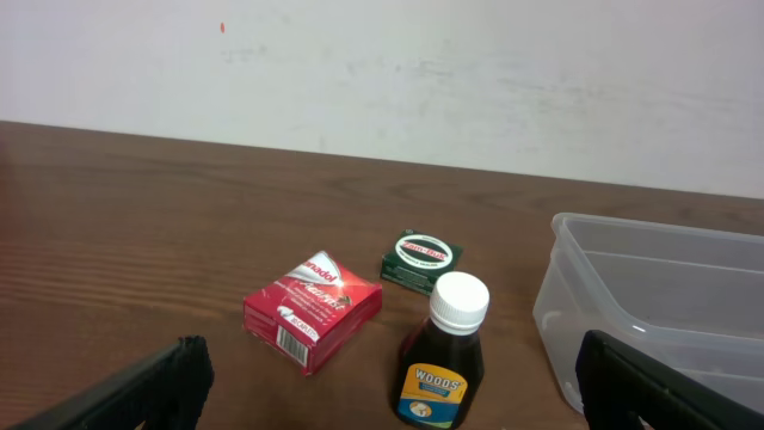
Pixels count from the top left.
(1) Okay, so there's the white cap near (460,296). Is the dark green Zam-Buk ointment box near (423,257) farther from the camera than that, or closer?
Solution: Farther.
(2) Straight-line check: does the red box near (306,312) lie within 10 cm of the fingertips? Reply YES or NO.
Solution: NO.
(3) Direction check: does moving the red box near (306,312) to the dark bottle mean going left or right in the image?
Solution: Right.
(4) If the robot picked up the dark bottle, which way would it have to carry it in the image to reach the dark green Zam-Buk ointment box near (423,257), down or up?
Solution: Up.
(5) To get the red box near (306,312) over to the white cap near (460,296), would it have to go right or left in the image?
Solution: Right.
